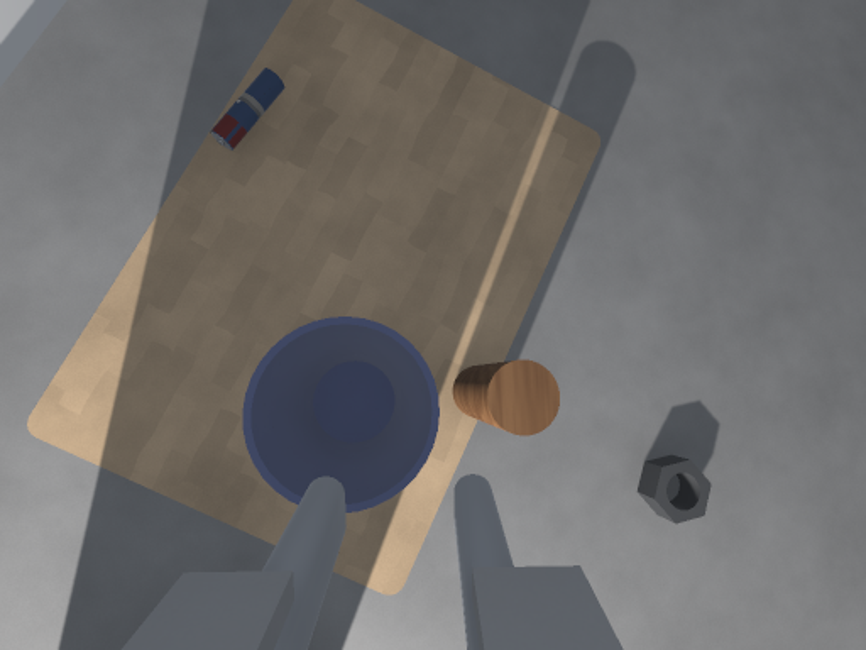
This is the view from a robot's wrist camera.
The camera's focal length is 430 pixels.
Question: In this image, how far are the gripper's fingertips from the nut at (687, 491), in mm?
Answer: 207 mm

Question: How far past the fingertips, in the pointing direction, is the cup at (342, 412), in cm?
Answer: 10.5 cm

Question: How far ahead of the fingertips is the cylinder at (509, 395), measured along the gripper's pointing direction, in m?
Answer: 0.042 m

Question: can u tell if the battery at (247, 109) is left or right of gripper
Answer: Left

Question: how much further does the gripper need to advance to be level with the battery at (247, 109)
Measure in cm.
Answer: 13.1 cm

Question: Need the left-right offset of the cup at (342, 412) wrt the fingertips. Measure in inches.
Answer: Left by 1.5 in

